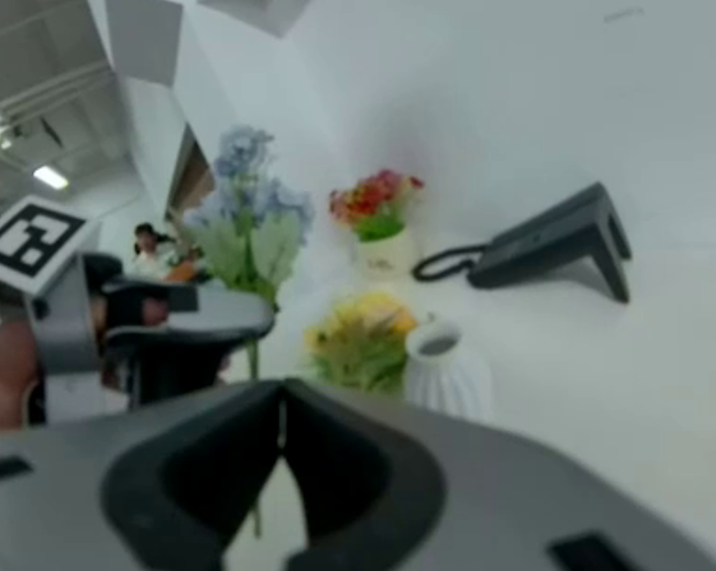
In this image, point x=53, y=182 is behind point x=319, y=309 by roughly 218.6 cm.
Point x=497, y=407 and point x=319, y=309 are 35.0 cm apart.
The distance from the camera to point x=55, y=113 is 160.7 cm.
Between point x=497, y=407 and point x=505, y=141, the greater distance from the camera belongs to point x=505, y=141.
